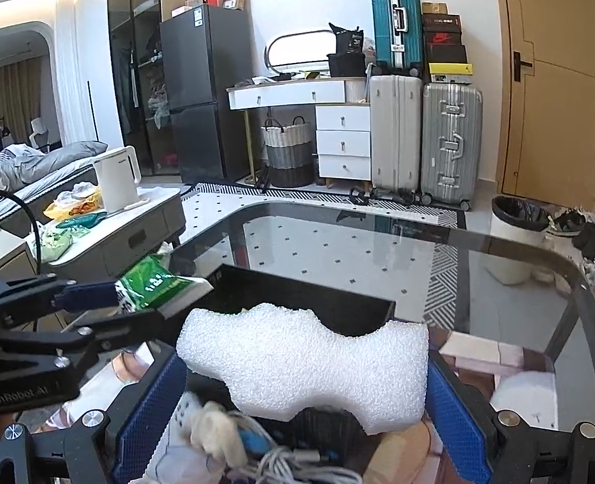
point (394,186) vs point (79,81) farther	point (79,81)
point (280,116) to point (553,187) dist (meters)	2.2
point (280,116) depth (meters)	2.4
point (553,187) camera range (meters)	1.7
